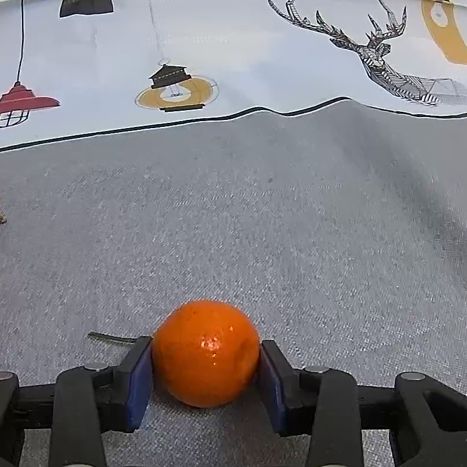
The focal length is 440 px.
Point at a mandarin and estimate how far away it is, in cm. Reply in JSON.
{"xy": [207, 353], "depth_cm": 12.2}
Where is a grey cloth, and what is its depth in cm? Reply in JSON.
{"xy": [387, 236], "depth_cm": 21.5}
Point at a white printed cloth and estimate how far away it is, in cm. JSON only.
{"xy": [154, 32], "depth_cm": 39.6}
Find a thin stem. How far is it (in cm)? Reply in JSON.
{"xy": [110, 338], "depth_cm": 16.7}
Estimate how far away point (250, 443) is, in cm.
13.5
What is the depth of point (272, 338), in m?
0.17
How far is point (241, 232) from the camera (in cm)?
21.6
